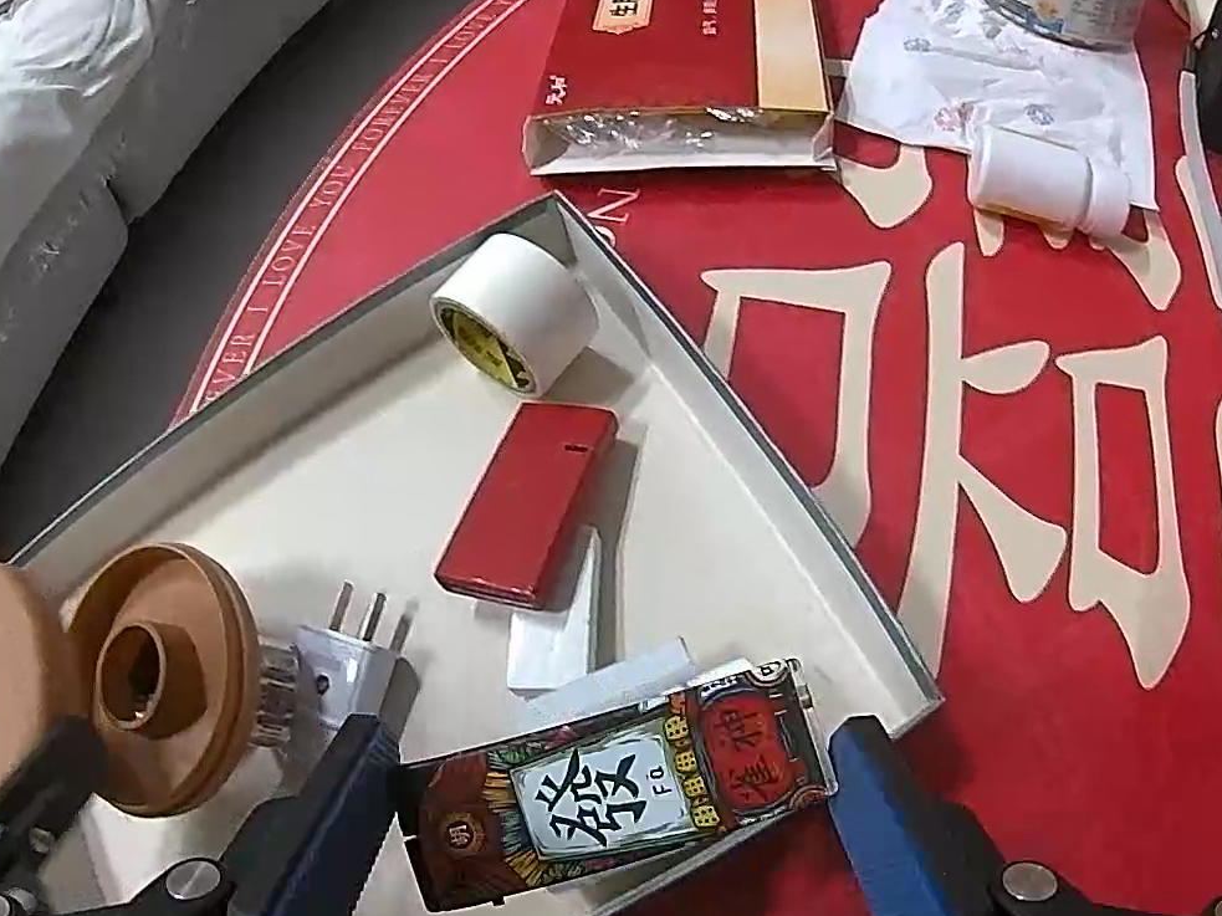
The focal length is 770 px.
Input: Verify: width of the white roll at (512, 308) > 8.3 centimetres?
Output: No
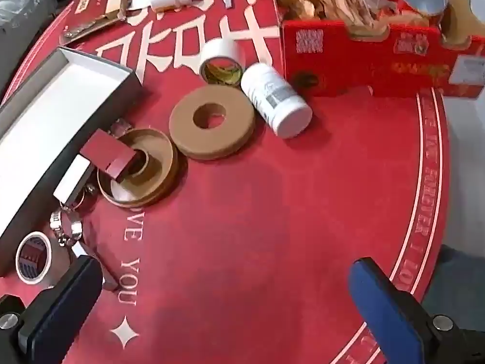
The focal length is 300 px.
Input: Verify: width of the white bottle at (283, 109) > 2 centimetres?
Output: Yes
